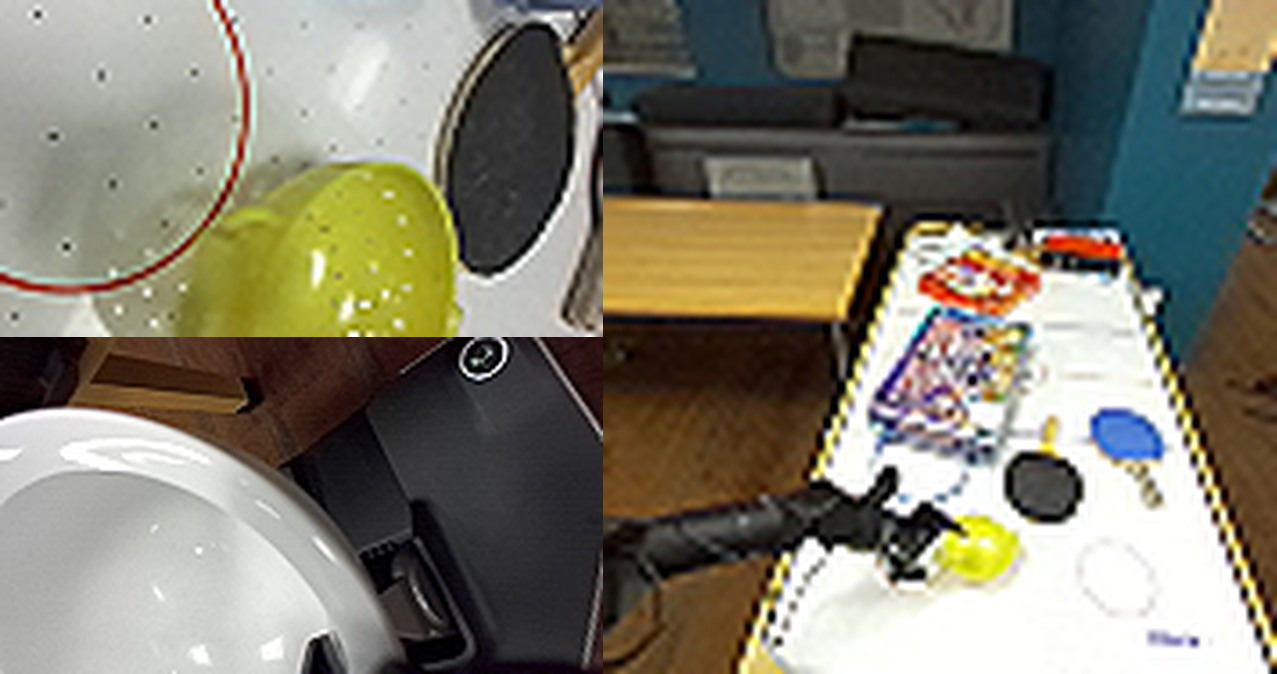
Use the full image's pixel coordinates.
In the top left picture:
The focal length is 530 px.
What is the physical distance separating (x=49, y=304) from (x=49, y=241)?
20 mm

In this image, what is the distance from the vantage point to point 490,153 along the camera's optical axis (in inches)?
12.15

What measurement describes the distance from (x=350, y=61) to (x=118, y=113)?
4.29 inches

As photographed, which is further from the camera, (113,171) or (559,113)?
(559,113)

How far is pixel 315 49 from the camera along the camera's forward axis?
0.22 m

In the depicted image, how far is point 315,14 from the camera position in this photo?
21.6 cm

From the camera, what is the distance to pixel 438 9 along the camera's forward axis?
0.27m

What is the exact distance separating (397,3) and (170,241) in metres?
0.15

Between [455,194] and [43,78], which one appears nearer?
[43,78]

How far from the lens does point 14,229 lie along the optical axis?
0.481ft

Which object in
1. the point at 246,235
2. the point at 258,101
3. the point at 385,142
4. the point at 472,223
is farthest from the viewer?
the point at 472,223

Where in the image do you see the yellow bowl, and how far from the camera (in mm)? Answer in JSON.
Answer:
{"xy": [327, 310], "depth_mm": 230}

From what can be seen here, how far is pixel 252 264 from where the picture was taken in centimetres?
16.5

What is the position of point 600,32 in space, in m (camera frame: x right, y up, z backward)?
(0.196, 0.089, -0.372)

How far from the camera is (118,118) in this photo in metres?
0.16

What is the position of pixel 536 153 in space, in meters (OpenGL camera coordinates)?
(0.146, 0.009, -0.346)

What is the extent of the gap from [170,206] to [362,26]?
0.383 ft

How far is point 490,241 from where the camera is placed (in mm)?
322
